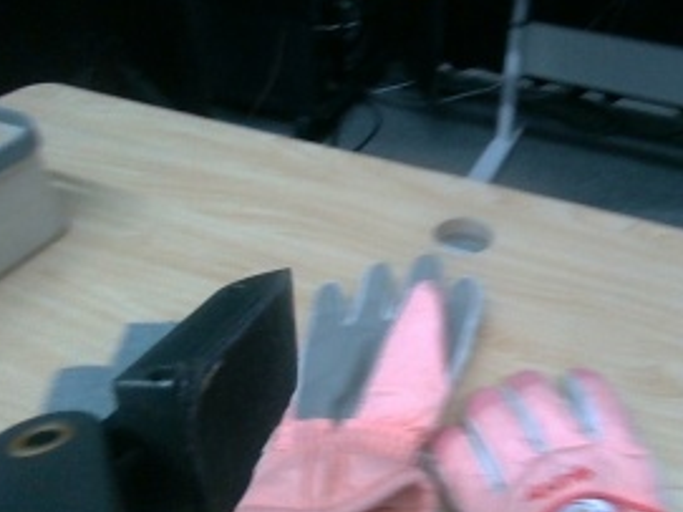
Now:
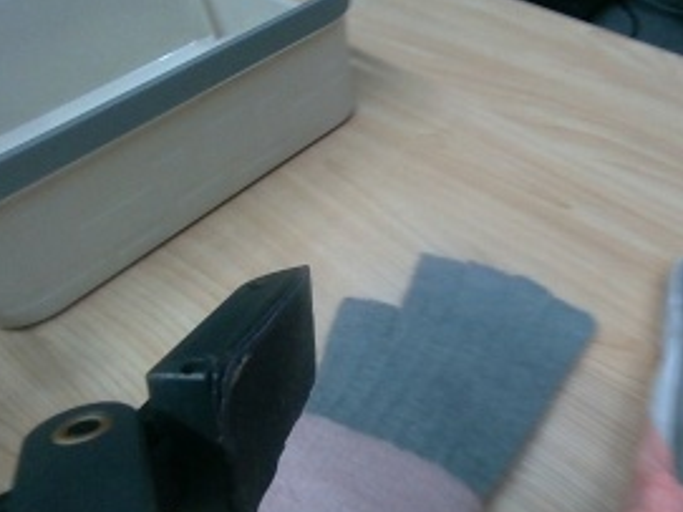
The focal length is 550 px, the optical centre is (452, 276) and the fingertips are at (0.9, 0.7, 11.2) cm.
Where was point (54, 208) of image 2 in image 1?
out of view
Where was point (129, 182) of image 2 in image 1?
out of view
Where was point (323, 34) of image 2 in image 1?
[23, 167]
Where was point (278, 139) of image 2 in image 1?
out of view
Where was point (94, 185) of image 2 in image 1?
out of view
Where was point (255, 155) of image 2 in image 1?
out of view
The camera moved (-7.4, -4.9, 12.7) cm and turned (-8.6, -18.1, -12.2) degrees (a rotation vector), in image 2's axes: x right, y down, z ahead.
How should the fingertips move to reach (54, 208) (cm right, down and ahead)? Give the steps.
Same point in image 1: out of view, so can't triangulate
Estimated depth ≈ 24.1 cm
Right of the camera ≈ -17.7 cm
Down from the camera ≈ -3.0 cm
Offset = (right, down, depth) - fingertips = (-17.7, -3.0, 24.1) - (0.9, 0.7, 11.2) = (-18.6, -3.7, 12.9) cm
Is that point where the fingertips would close? no
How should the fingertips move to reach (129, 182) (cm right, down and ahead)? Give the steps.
Same point in image 1: out of view, so can't triangulate
Estimated depth ≈ 26.4 cm
Right of the camera ≈ -15.7 cm
Down from the camera ≈ -4.6 cm
Offset = (right, down, depth) - fingertips = (-15.7, -4.6, 26.4) - (0.9, 0.7, 11.2) = (-16.6, -5.3, 15.2) cm
Is that point where the fingertips would close? no
